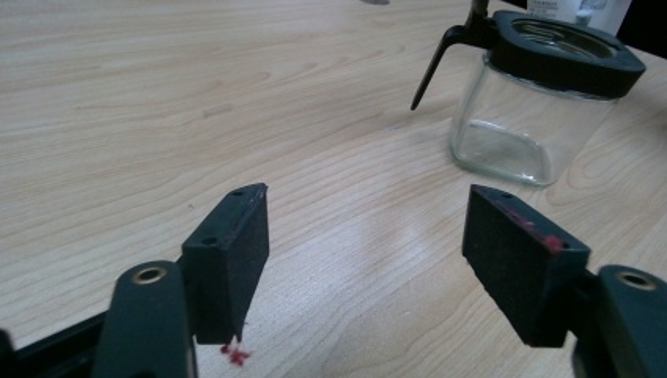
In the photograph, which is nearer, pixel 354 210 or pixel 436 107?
pixel 354 210

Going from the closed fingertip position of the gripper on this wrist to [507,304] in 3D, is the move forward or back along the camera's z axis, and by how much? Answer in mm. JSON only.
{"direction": "back", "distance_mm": 34}

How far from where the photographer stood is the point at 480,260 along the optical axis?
9.1cm

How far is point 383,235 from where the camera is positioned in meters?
0.178

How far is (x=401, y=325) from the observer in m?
0.143

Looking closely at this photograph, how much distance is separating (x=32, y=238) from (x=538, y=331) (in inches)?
7.70

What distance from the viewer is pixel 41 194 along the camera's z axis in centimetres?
17.0

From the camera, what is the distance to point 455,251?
0.577 feet

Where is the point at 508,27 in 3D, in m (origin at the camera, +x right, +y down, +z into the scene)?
(0.098, -0.091, 0.190)

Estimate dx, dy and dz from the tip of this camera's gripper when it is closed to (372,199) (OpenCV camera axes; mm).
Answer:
(12, -2, 83)

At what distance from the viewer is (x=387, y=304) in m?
0.149

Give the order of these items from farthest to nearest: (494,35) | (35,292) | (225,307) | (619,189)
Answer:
(619,189), (494,35), (35,292), (225,307)

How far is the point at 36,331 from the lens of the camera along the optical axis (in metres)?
0.125

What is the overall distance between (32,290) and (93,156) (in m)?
0.085

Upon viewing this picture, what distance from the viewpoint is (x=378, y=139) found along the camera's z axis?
24.0cm

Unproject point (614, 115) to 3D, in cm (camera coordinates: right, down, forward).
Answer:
(26.1, -6.9, 31.6)

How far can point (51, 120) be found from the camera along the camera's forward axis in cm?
21.3

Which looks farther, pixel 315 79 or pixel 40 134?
pixel 315 79

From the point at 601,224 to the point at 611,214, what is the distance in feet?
0.049

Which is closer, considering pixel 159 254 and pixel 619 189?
pixel 159 254

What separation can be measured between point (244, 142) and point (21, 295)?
130 mm

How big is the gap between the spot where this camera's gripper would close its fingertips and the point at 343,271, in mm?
55

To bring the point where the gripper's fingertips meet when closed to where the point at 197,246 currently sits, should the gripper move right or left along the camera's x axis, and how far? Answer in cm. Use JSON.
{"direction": "left", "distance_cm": 3.7}

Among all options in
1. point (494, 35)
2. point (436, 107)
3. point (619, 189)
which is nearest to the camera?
point (494, 35)

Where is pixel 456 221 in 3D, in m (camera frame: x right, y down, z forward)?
(0.069, 0.018, 0.192)

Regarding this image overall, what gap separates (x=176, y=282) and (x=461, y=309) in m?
0.129

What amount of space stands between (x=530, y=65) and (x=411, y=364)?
0.154 metres
